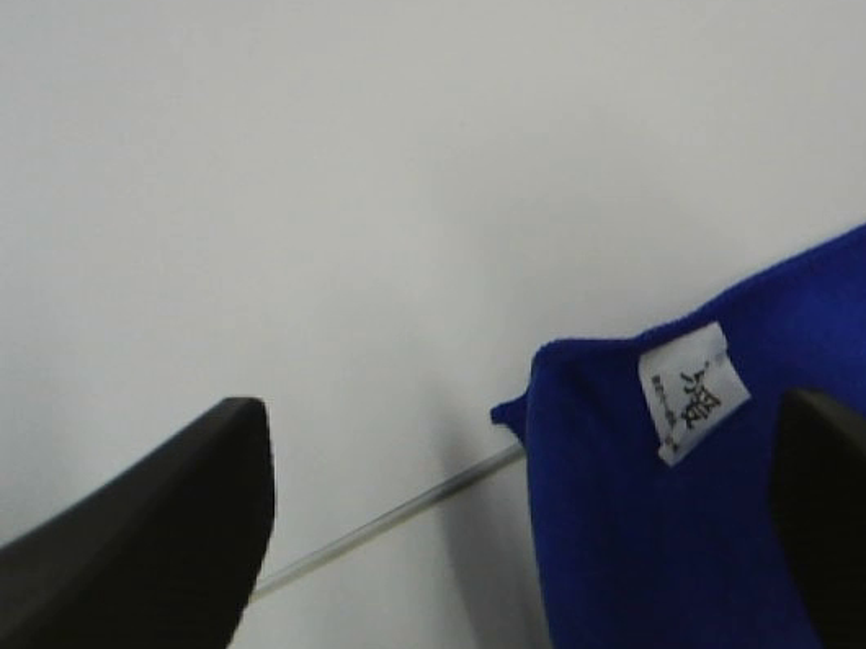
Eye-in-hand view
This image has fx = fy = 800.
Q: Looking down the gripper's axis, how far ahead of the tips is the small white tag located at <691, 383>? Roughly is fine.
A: 8 centimetres
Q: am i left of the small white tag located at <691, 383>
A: Yes
